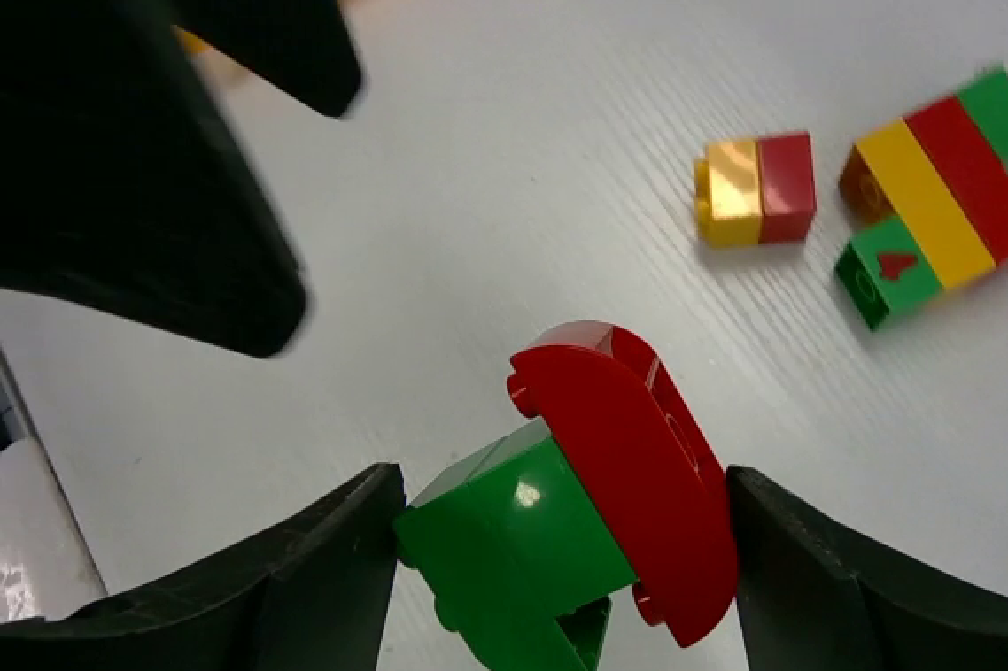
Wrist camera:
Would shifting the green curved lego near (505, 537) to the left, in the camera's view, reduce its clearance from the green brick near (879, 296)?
No
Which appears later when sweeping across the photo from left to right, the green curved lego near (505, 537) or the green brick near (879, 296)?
The green brick
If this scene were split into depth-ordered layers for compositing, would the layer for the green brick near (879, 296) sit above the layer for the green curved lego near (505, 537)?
No
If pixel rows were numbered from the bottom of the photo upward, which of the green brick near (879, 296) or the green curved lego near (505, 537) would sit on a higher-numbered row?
The green brick
